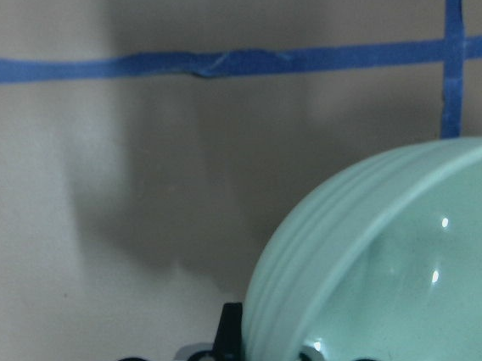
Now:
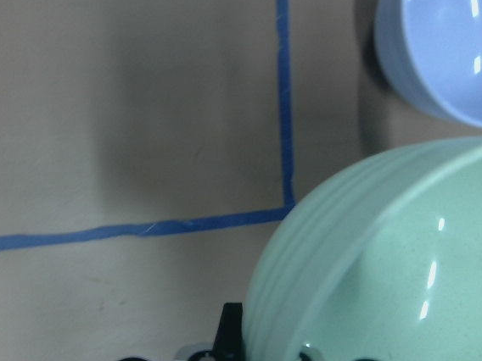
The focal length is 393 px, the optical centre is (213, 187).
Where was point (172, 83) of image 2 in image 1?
out of view
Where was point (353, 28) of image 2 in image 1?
out of view
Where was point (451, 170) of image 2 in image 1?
moved
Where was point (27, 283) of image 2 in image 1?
[17, 145]
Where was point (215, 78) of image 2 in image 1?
out of view
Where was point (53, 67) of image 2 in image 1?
out of view
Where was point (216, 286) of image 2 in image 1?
[324, 170]
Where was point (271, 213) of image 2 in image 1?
[423, 47]
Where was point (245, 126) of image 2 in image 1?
out of view
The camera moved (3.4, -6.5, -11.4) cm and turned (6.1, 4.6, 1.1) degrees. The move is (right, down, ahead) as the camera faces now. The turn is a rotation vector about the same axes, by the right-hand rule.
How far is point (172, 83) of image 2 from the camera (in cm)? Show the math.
Match in image 1: out of view, so can't triangulate
Estimated depth: about 27.9 cm
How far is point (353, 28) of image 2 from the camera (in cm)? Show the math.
Match in image 1: out of view, so can't triangulate
Estimated depth: about 30.2 cm
